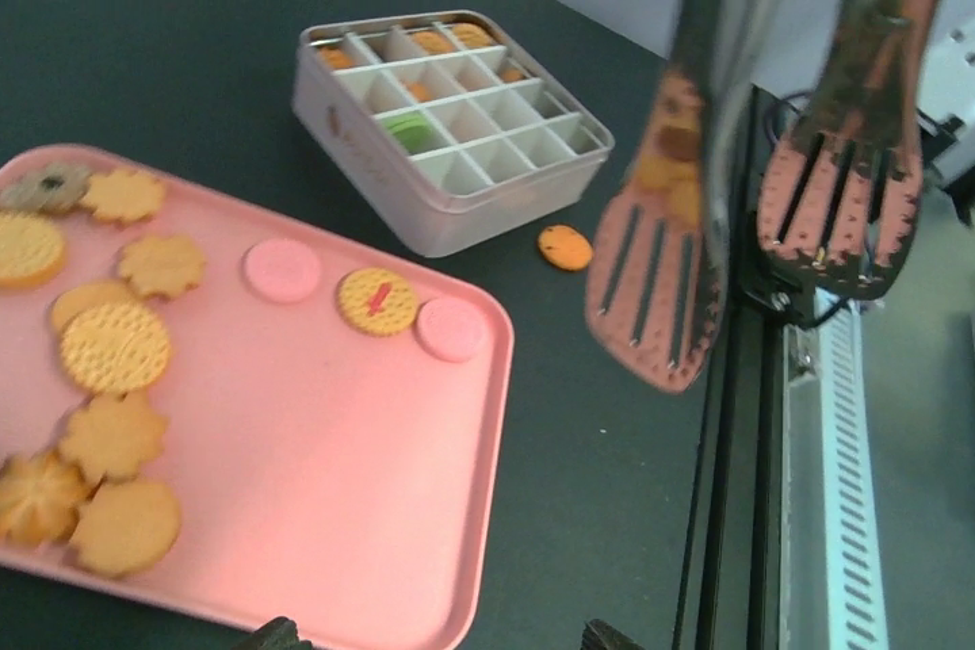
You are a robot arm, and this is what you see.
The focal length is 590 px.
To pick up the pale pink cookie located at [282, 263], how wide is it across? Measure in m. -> 0.045
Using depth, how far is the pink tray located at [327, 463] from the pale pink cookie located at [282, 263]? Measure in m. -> 0.124
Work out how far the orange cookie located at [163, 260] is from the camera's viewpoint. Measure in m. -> 0.315
